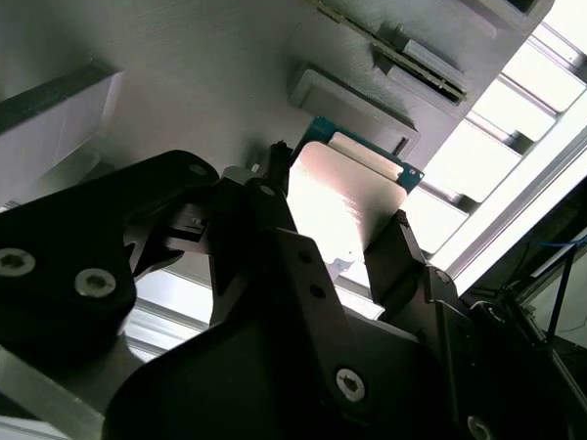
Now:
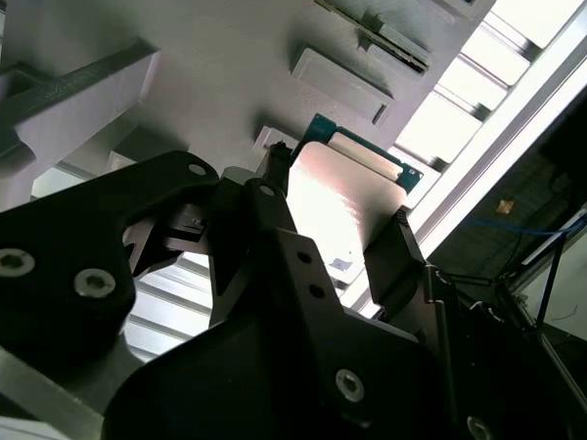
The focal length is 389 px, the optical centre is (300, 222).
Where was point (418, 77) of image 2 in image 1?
[451, 107]
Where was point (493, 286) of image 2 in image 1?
[500, 298]
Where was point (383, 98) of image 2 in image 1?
[405, 130]
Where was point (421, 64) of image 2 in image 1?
[455, 90]
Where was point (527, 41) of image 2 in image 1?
[583, 57]
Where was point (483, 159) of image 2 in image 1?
[521, 199]
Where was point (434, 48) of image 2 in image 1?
[470, 68]
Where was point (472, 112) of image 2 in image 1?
[508, 143]
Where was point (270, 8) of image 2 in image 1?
[262, 17]
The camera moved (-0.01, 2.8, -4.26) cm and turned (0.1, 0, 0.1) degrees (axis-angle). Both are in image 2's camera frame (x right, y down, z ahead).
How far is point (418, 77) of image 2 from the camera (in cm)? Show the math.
In image 1: (451, 107)
Lens distortion: small
With the camera's turn undone = (451, 107) rotated by (-0.1, 0, -0.1) degrees = (451, 107)
Parallax in x = 451 - 418 = 33 px
Pixels from centre = 451 - 300 = 151 px
Depth = (focal length * move right - pixels from centre * move ahead) / parallax = (389 * (-0.01) - 151 * (-4.26)) / 33 = (-3.89 - (-643.26)) / 33 = 639.37 / 33 = 19.4 cm
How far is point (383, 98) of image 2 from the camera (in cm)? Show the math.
In image 1: (405, 130)
Lens distortion: small
With the camera's turn undone = (405, 130) rotated by (-0.1, 0, -0.1) degrees = (405, 131)
Parallax in y = 131 - 98 = 33 px
Pixels from centre = 131 - 222 = -91 px
Depth = (focal length * move down - pixels from centre * move ahead) / parallax = (389 * 2.8 - (-91) * (-4.26)) / 33 = (1089.2 - 387.66) / 33 = 701.54 / 33 = 21.3 cm
